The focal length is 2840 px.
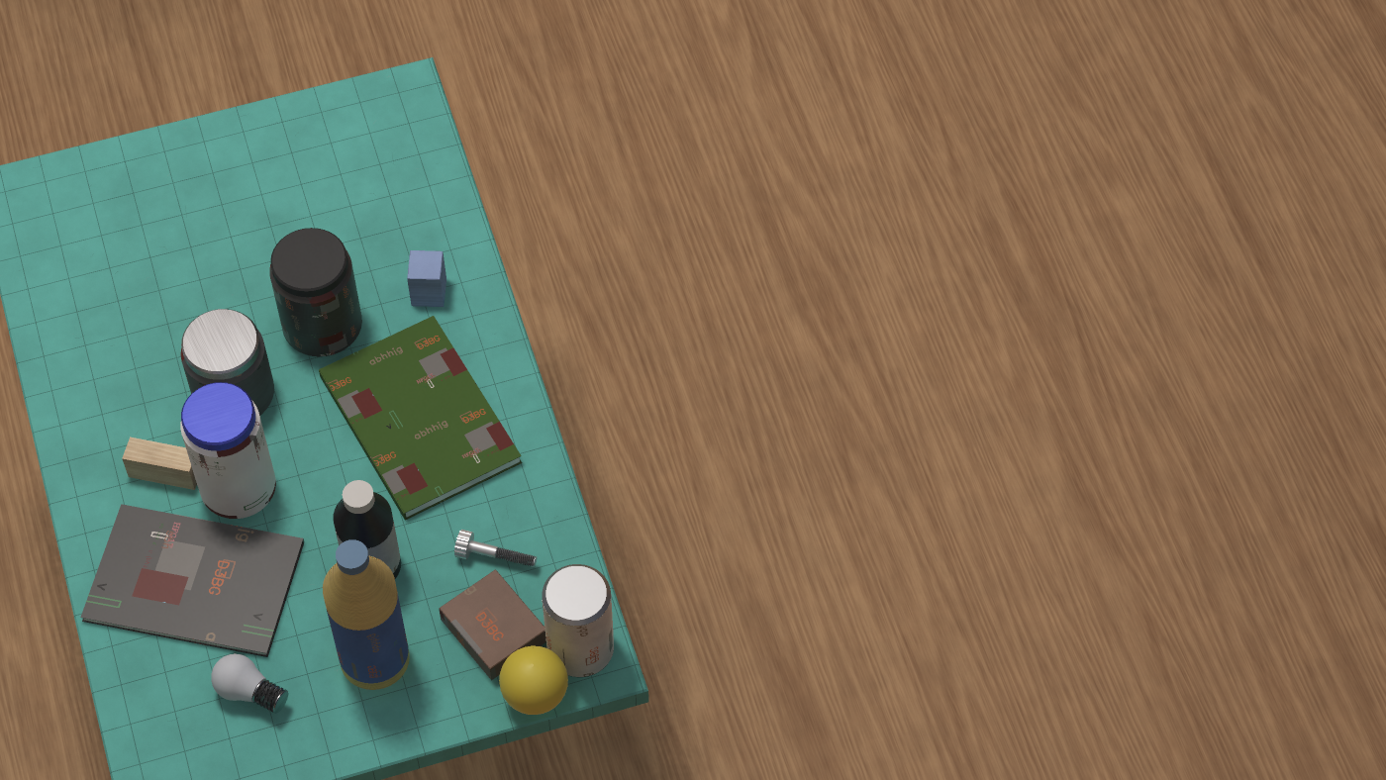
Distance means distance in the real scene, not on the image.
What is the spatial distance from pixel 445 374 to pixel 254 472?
0.243 metres

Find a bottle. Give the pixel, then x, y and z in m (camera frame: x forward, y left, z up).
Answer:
(365, 618), at (2.662, 0.306, -0.214)

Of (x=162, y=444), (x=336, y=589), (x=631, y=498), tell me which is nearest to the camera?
(x=336, y=589)

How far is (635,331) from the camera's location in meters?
3.778

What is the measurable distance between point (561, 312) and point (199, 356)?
0.982 metres

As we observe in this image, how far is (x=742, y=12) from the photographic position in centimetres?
405.5

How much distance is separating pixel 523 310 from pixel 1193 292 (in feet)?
2.944

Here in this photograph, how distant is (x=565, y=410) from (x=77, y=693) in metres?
0.718

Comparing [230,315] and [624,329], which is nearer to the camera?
[230,315]

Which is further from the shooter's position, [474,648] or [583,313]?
[583,313]

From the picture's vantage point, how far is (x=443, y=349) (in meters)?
2.978

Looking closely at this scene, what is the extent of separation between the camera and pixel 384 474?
114.22 inches

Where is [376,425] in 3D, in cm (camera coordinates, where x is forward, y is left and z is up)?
(293.1, 32.6, -3.6)

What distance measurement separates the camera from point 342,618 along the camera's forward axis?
104.94 inches

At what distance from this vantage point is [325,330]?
2943mm

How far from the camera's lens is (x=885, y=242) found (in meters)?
3.851

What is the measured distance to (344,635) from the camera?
8.859 ft

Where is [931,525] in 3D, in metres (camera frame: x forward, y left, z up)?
(3.626, -0.304, -0.172)
